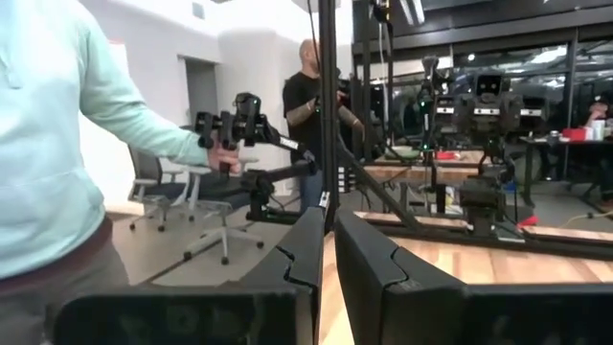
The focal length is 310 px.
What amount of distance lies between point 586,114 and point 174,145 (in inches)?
199.19

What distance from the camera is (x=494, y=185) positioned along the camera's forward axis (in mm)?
676

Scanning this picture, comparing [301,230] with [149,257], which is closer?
[301,230]

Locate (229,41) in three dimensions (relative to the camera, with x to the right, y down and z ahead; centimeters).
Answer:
(-112.9, -192.6, 462.1)

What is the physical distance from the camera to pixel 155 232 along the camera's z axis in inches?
139.03

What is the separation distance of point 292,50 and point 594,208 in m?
4.239

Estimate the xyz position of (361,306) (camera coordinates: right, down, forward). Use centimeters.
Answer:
(1.4, 3.4, 7.7)

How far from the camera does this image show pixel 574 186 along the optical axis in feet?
13.122

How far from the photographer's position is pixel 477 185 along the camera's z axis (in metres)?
0.693

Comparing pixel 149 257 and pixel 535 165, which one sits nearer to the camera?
pixel 149 257

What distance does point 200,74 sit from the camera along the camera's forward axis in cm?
466.2

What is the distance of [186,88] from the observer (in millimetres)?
4477

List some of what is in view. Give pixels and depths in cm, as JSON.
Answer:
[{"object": "pale sleeve", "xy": [123, 107], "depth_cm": 62.4}]

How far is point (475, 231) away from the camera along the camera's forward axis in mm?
719

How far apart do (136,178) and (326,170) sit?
11.295 ft

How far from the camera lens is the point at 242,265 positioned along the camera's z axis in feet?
8.421

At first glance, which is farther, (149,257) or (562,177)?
(562,177)

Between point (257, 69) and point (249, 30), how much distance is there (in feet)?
1.859
